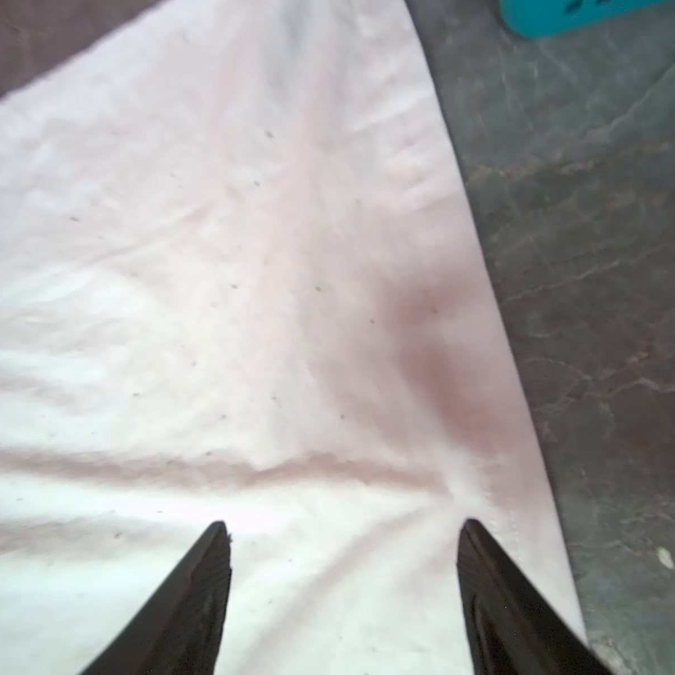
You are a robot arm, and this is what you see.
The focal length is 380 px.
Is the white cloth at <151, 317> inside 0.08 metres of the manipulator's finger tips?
no

